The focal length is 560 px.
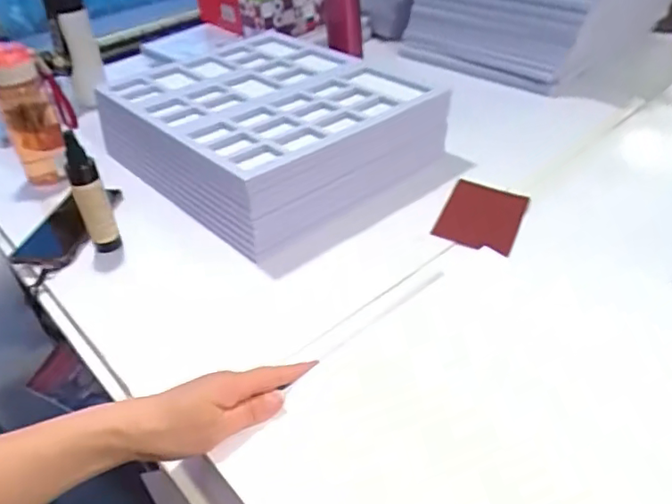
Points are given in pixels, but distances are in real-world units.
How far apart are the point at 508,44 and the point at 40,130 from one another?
3.587 ft

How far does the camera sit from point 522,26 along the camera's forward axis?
1.360 metres

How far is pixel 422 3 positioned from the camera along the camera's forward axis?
121.3cm

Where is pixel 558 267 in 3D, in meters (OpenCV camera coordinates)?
(0.280, 0.020, 0.701)

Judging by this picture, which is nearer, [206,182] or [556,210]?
[206,182]

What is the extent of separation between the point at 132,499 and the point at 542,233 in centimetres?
108.5

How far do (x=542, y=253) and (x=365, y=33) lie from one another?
924 mm

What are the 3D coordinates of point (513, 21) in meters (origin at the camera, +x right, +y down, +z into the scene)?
(0.430, -0.557, 1.345)

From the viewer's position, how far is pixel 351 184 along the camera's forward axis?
73.7cm

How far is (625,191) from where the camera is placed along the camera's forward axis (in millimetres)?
800

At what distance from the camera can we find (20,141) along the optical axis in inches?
34.21

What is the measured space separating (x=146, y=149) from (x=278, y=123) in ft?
0.657

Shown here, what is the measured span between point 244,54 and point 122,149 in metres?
0.288

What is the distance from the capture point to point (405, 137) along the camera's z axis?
770 millimetres

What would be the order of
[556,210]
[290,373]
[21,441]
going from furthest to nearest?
[556,210] → [290,373] → [21,441]

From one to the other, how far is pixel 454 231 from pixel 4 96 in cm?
64.8

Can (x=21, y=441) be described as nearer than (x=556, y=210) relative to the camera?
Yes

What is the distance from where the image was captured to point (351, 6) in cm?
106.3

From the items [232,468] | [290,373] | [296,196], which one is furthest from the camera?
[296,196]

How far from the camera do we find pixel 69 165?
0.645m

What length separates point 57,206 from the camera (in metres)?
0.829

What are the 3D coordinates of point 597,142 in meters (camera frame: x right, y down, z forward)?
(0.426, -0.178, 0.906)

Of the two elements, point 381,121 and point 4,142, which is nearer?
point 381,121
